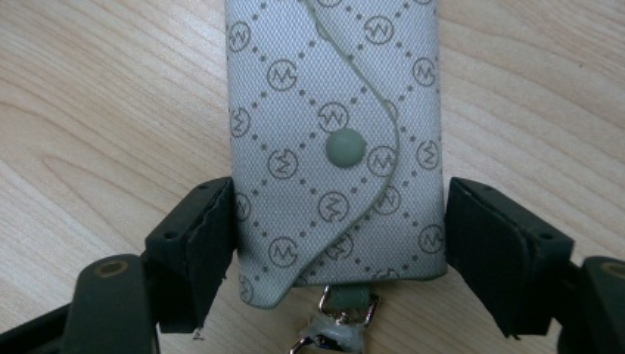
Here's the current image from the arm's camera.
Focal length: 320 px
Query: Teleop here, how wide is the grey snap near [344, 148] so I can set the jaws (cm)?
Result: Probably around 1.1 cm.
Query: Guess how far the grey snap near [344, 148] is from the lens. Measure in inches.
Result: It's 3.3 in away.
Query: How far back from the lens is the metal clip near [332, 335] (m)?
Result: It's about 0.103 m away.
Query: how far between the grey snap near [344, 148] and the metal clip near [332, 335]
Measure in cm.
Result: About 6.1 cm apart.
